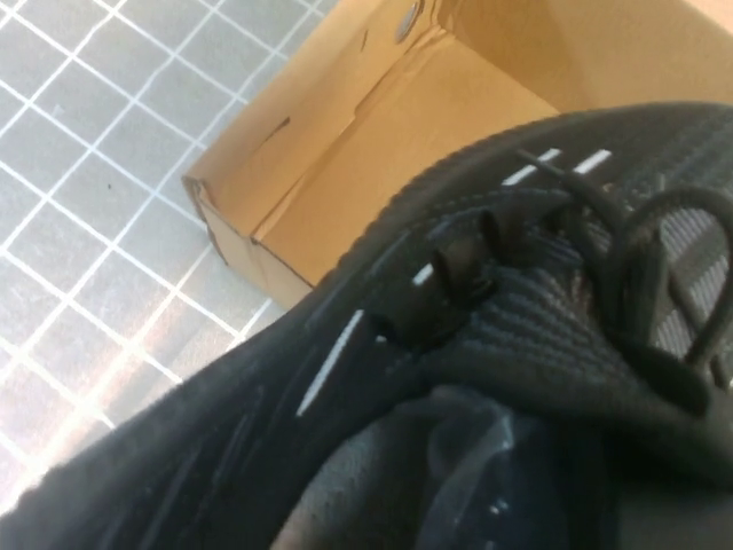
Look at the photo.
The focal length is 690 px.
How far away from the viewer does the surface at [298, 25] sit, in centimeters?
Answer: approximately 44.8cm
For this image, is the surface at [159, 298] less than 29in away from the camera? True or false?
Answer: true
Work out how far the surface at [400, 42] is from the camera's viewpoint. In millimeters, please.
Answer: approximately 406mm
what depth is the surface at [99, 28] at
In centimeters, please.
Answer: approximately 44.0cm
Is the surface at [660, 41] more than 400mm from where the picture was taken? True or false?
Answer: false
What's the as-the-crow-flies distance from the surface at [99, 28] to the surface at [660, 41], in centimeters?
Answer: approximately 33.0cm
